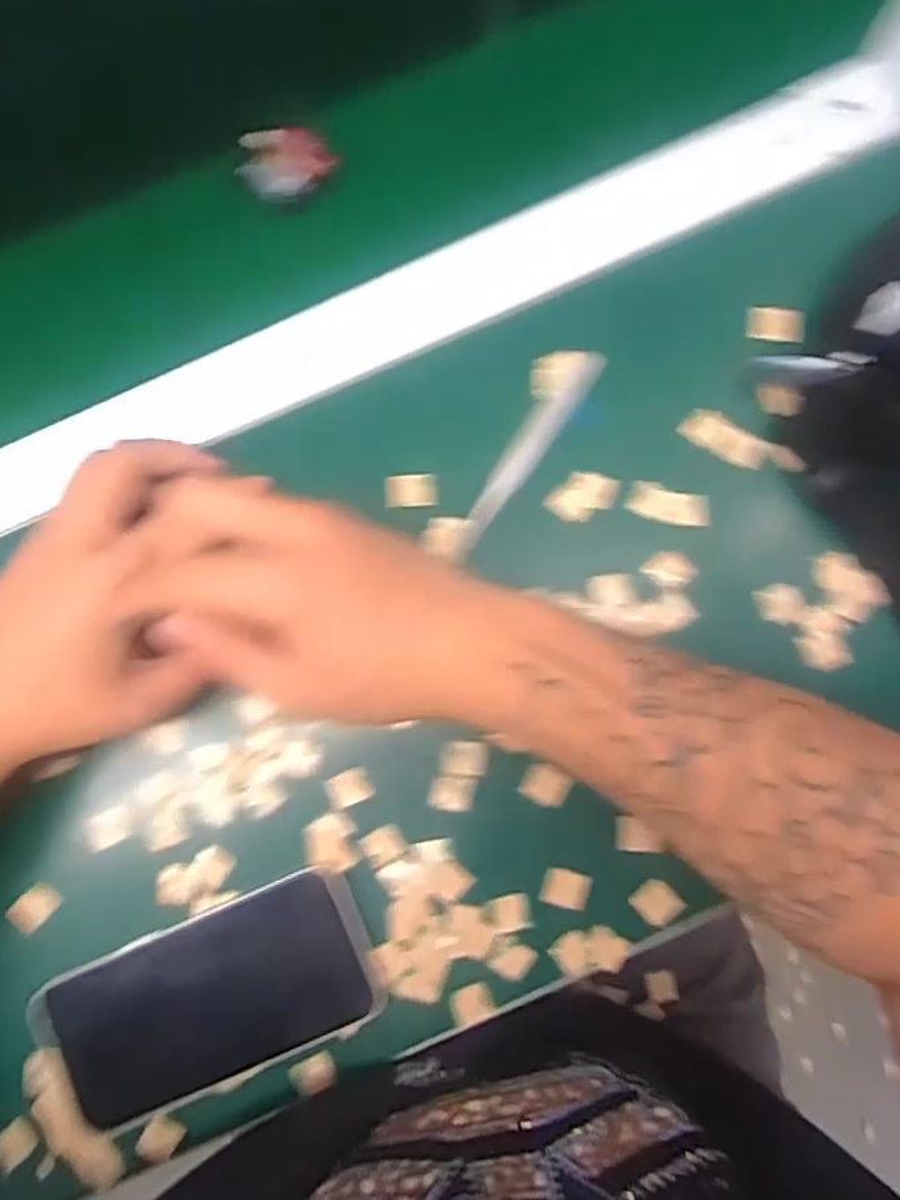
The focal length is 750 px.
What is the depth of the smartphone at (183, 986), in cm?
33.9
